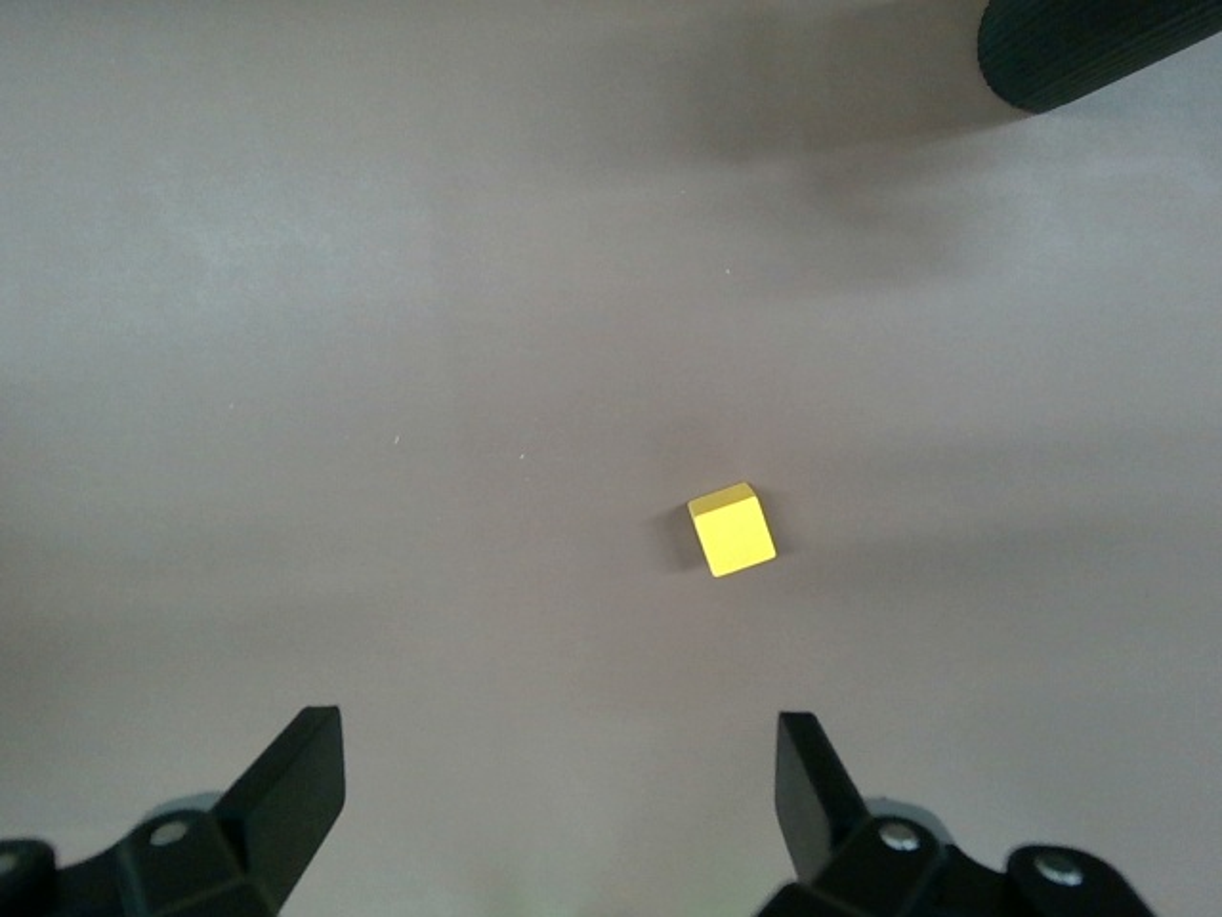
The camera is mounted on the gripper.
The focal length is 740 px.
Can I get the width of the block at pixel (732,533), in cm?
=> About 5.2 centimetres, judging by the image.
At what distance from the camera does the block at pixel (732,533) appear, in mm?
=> Approximately 542 millimetres.
